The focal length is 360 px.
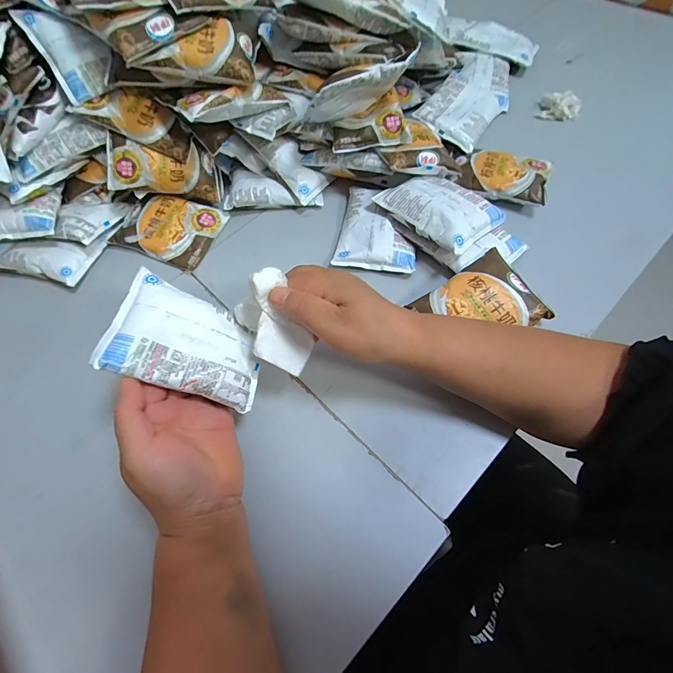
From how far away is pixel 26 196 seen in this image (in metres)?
0.426

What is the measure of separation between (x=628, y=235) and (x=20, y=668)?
4.578ft

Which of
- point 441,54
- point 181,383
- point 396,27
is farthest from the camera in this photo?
point 441,54

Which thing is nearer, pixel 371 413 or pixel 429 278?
pixel 371 413

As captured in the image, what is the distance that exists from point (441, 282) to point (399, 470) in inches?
8.45

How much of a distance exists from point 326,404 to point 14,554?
30.6 centimetres

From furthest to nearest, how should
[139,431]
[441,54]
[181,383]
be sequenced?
[441,54] > [181,383] > [139,431]

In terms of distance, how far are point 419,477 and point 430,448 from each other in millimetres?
29

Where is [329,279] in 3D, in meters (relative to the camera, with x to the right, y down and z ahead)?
(-0.006, -0.045, 0.289)

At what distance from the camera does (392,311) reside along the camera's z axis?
0.938 ft

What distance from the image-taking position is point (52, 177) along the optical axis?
43.5 centimetres

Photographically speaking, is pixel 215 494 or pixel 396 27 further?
pixel 396 27

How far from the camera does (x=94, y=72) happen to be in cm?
40.1

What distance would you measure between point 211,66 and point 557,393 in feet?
1.493

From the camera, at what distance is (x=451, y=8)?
2.827ft

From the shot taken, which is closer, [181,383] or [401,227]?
[181,383]

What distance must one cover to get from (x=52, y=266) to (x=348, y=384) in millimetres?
388

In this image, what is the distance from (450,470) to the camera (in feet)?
1.079

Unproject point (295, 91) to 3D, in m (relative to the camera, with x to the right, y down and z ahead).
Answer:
(-0.051, -0.308, 0.453)

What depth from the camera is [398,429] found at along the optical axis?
347 mm

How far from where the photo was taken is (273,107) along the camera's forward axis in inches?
16.73

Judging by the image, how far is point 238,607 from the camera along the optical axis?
240 millimetres

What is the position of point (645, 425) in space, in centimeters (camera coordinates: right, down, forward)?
(21.9, 6.3, 25.6)
